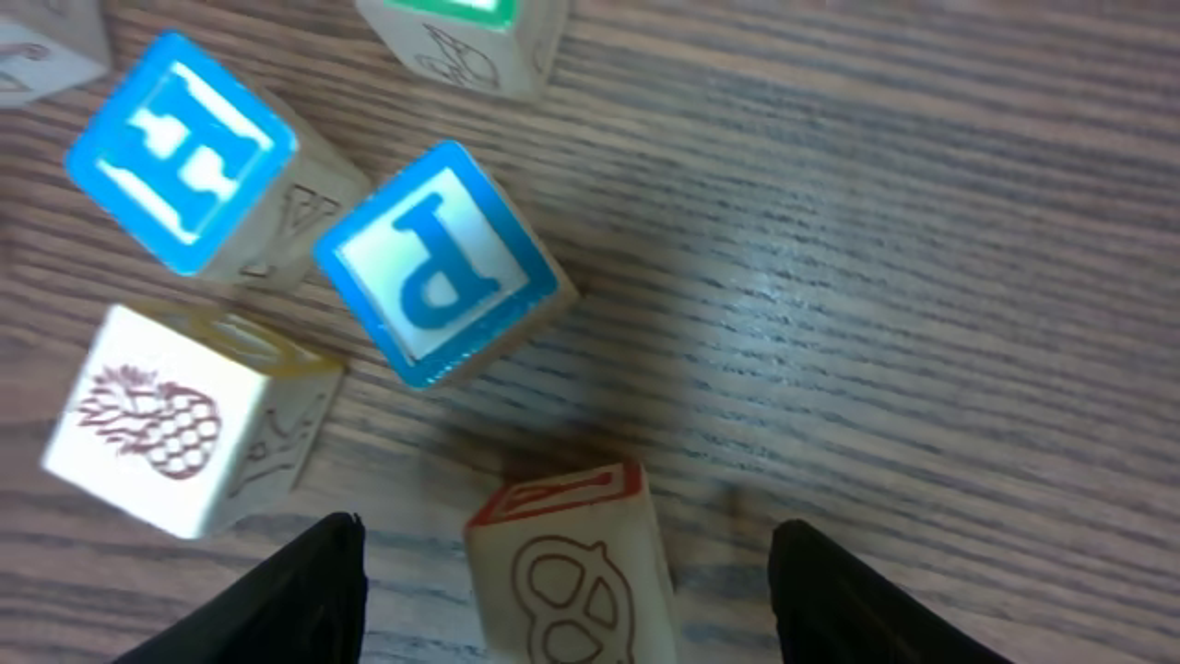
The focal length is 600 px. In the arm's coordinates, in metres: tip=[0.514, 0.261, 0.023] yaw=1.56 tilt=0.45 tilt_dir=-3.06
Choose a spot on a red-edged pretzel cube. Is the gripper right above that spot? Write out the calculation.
Red-edged pretzel cube: pixel (561, 552)
Going straight down, the gripper lands at: (583, 549)
Error right in the picture ≈ -0.004 m
Error up in the picture ≈ 0.001 m
Picture right, in the arm's axes = (cos(yaw), sin(yaw)) = (cos(1.56), sin(1.56)) = (0.011, 1.000)
Picture up, in the arm's axes = (-sin(yaw), cos(yaw)) = (-1.000, 0.011)
Move = error right × picture right + error up × picture up = -0.004 × (0.011, 1.000) + 0.001 × (-1.000, 0.011) = (-0.001, -0.004) m
Goal = tip + move = (0.514, 0.261) + (-0.001, -0.004) = (0.513, 0.257) m
Length of the move = √((-0.001)² + (-0.004)²) = 0.004 m
Lined up (within 0.02 m)? 0.004 < 0.02, so yes
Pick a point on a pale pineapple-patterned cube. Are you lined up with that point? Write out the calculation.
Pale pineapple-patterned cube: pixel (159, 423)
Going straight down, the gripper lands at: (583, 549)
Error right in the picture ≈ -0.069 m
Error up in the picture ≈ 0.019 m
Picture right, in the arm's axes = (cos(yaw), sin(yaw)) = (cos(1.56), sin(1.56)) = (0.011, 1.000)
Picture up, in the arm's axes = (-sin(yaw), cos(yaw)) = (-1.000, 0.011)
Move = error right × picture right + error up × picture up = -0.069 × (0.011, 1.000) + 0.019 × (-1.000, 0.011) = (-0.020, -0.069) m
Goal = tip + move = (0.514, 0.261) + (-0.020, -0.069) = (0.494, 0.192) m
Length of the move = √((-0.020)² + (-0.069)²) = 0.072 m
Lined up (within 0.02 m)? 0.072 ≥ 0.02, so no
